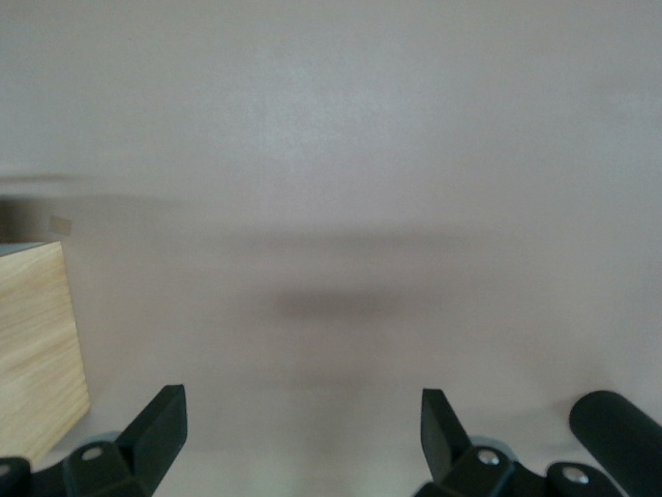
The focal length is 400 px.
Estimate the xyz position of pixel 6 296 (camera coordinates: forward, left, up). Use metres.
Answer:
(0.453, 0.374, -0.053)

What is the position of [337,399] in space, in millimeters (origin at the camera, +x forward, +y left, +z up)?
(586, -6, -219)

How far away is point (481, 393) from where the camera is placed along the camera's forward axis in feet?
1.93

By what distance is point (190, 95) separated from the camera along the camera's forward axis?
1.625 ft

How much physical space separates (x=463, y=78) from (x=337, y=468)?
0.58 meters

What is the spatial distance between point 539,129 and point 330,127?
267mm

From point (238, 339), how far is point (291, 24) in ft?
1.36

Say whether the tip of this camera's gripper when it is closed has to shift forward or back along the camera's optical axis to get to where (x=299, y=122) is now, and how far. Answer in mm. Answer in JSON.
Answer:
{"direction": "forward", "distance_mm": 340}

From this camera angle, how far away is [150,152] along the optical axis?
50.9 cm

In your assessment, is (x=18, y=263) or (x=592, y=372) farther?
(x=592, y=372)

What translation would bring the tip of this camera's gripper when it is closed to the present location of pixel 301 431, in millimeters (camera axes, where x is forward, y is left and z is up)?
(433, 37, -211)

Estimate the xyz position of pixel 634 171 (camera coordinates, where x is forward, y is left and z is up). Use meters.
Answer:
(0.521, -0.396, 0.104)

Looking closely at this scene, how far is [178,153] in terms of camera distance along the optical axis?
51.0 cm

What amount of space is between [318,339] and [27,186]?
433 mm

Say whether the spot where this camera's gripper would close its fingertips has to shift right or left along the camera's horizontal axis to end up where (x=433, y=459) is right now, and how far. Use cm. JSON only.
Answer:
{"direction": "right", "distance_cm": 4.3}

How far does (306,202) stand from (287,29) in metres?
0.21

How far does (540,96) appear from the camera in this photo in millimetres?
500

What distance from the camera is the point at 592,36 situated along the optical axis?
486 millimetres

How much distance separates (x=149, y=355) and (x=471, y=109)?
55.0 centimetres

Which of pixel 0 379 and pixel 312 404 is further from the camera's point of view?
pixel 312 404

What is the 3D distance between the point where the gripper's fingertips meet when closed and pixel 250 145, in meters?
0.41

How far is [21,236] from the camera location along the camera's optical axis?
20.86 inches

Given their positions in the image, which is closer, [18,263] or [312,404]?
[18,263]

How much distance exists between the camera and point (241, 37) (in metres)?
0.48

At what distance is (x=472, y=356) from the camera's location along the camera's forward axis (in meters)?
0.57
